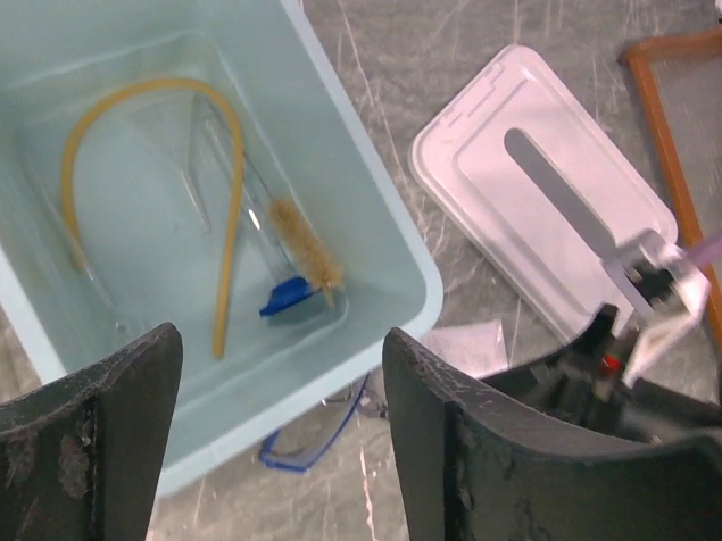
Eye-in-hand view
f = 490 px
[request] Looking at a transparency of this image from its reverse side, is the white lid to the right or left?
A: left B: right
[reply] A: left
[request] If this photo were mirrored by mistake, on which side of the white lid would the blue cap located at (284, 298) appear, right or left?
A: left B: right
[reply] B: right
